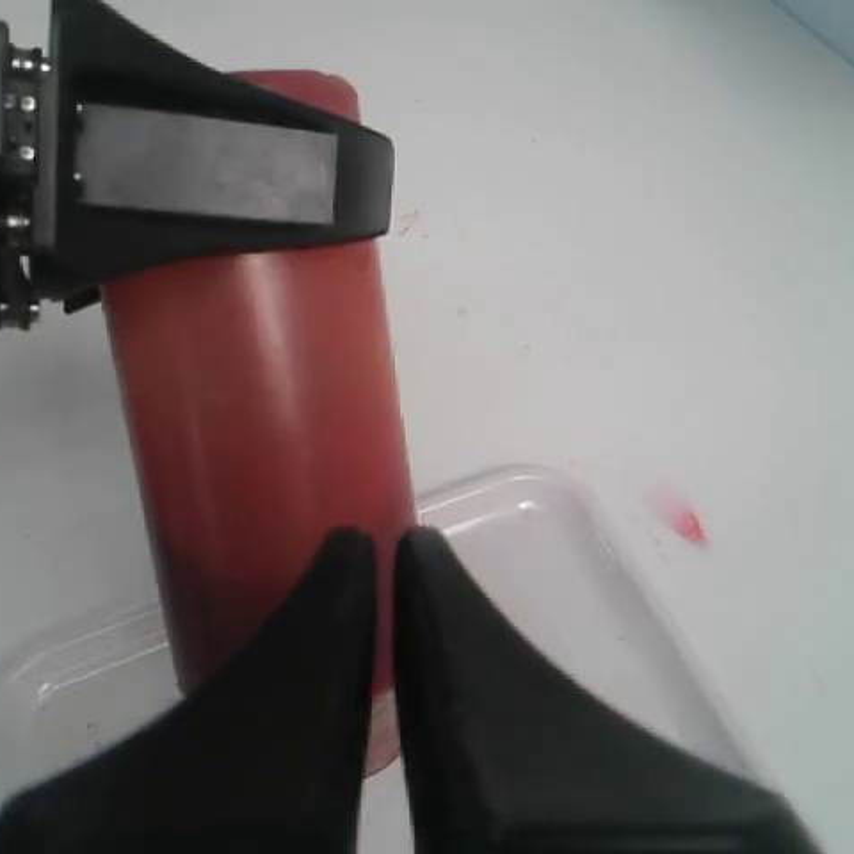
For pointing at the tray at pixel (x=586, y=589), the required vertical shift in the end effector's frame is down.
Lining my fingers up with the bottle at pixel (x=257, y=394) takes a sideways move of 2.3 cm left.
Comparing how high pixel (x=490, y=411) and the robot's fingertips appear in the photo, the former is higher.
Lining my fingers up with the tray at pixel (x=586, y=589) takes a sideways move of 9.2 cm right.
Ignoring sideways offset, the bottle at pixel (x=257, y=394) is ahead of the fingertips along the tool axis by 5.7 cm.
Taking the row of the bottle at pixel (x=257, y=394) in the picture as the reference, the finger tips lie below it.
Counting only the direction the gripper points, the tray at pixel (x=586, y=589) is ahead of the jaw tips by 21.7 cm.
